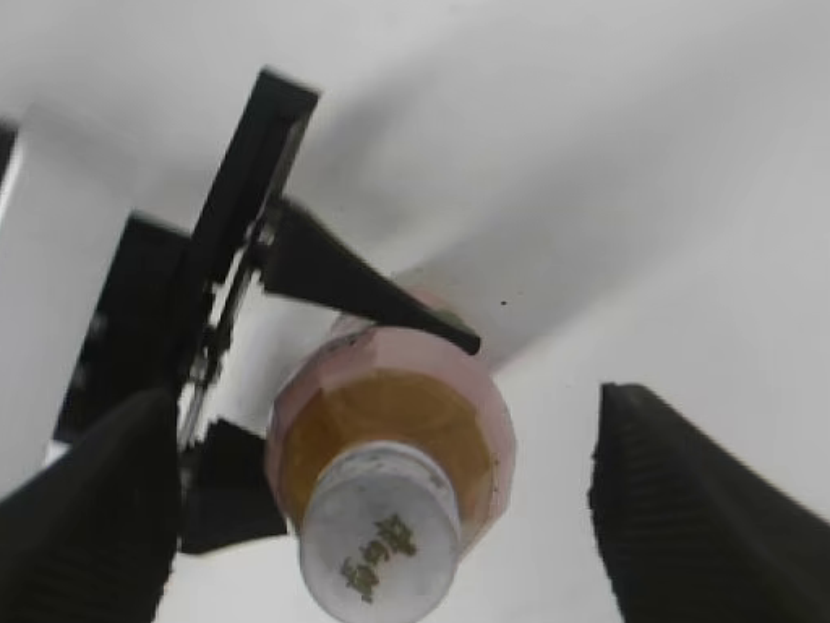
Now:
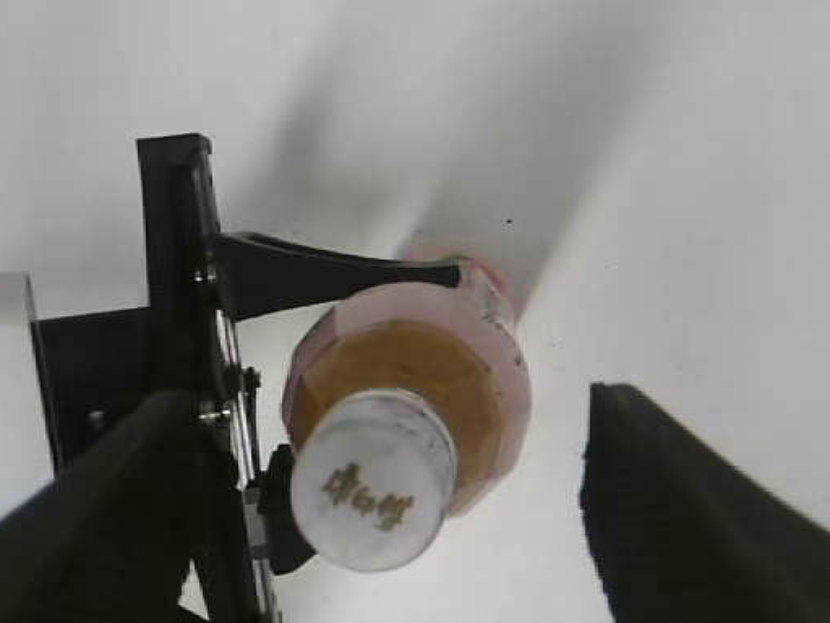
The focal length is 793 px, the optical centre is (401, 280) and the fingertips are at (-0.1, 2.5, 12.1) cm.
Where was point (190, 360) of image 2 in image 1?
[201, 308]
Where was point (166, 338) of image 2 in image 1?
[192, 278]
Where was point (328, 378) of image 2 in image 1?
[352, 408]
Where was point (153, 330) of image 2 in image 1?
[185, 264]
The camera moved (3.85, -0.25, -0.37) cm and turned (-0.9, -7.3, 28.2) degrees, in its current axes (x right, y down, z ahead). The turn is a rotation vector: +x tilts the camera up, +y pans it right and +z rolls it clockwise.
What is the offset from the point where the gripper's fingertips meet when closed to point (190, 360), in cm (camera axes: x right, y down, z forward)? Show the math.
Same point in image 1: (201, 308)
Lens distortion: small
Without the rotation = (201, 308) rotated by (0.9, 7.3, -28.2) degrees = (335, 361)
Parallax in x = 335 - 190 = 145 px
Pixels from centre = 335 - 401 = -66 px
Depth = (focal length × move right - pixels from centre × move ahead) / parallax = (793 × 3.85 - (-66) × (-0.37)) / 145 = (3053.05 - 24.42) / 145 = 3028.63 / 145 = 20.9 cm
Right of the camera = (x - centre x) × depth / focal length = (190 - 401) × 20.9 / 793 = -5.6 cm
Down from the camera = (y - centre y) × depth / focal length = (360 - 280) × 20.9 / 793 = 2.1 cm
From the fingertips = (right, down, depth) - fingertips = (-5.6, 2.1, 20.9) - (-0.1, 2.5, 12.1) = (-5.5, -0.4, 8.8) cm
Between the fingers? no
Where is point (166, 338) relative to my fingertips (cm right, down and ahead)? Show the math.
Same point in image 1: (192, 278)
Lens distortion: small
Without the rotation = (192, 278) rotated by (0.9, 7.3, -28.2) degrees = (313, 339)
Parallax in x = 313 - 166 = 147 px
Pixels from centre = 313 - 401 = -88 px
Depth = (focal length × move right - pixels from centre × move ahead) / parallax = (793 × 3.85 - (-88) × (-0.37)) / 147 = (3053.05 - 32.56) / 147 = 3020.49 / 147 = 20.5 cm
Right of the camera = (x - centre x) × depth / focal length = (166 - 401) × 20.5 / 793 = -6.1 cm
Down from the camera = (y - centre y) × depth / focal length = (338 - 280) × 20.5 / 793 = 1.5 cm
From the fingertips = (right, down, depth) - fingertips = (-6.1, 1.5, 20.5) - (-0.1, 2.5, 12.1) = (-6.0, -1.0, 8.4) cm
Between the fingers? no
